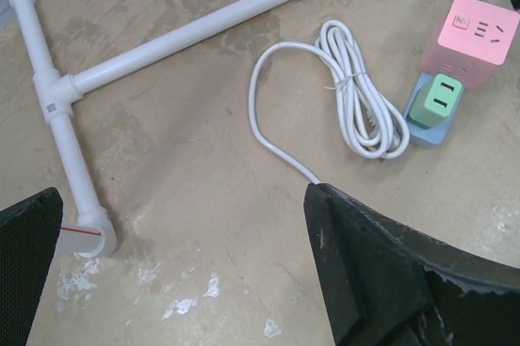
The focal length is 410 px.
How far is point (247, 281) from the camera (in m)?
0.414
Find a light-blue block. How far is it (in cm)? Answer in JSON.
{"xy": [425, 137], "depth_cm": 40.6}
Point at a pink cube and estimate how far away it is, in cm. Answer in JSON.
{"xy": [466, 51], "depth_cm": 36.7}
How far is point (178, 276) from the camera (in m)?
0.425
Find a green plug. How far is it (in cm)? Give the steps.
Pixel: (430, 111)
Edges: (423, 127), (447, 76)
Size in pixels = √((447 - 423)² + (127 - 76)²) = 56 px
Real size ≈ 5.3 cm
Depth = focal length · real size / size in pixels = 410 · 5.3 / 56 = 38.8 cm
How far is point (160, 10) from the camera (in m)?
0.534
